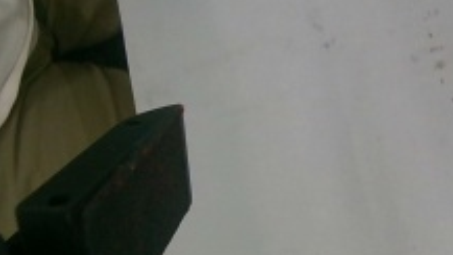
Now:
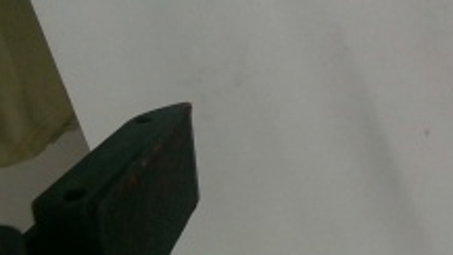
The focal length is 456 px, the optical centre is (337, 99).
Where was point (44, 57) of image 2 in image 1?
hidden
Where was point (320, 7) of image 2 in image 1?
[394, 209]
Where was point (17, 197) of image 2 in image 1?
out of view
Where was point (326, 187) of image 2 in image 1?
out of view
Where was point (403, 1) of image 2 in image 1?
out of view
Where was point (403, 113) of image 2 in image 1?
out of view
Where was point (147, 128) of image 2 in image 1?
on the gripper
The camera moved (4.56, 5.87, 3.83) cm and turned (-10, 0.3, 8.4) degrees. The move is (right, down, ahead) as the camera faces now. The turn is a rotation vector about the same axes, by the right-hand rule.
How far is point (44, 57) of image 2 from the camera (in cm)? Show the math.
Same point in image 1: hidden, so can't triangulate
Depth: about 34.0 cm
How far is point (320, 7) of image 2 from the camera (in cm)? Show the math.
Same point in image 1: (394, 209)
Lens distortion: small
With the camera's turn undone = (394, 209) rotated by (10, -0.3, -8.4) degrees = (400, 119)
Shift in y = 119 - 7 = 112 px
Pixels from centre = 119 - 99 = 20 px
Depth = (focal length * move down - pixels from centre * move ahead) / shift = (456 * 5.87 - 20 * 3.83) / 112 = (2676.72 - 76.6) / 112 = 2600.12 / 112 = 23.2 cm
